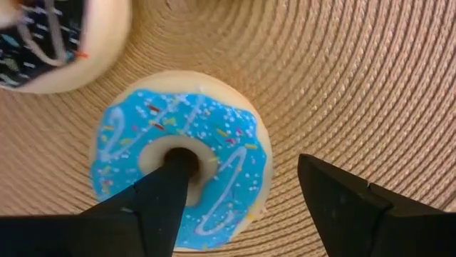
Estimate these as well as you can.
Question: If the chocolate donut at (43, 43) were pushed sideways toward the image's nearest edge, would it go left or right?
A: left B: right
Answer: A

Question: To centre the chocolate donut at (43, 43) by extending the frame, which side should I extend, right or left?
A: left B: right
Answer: A

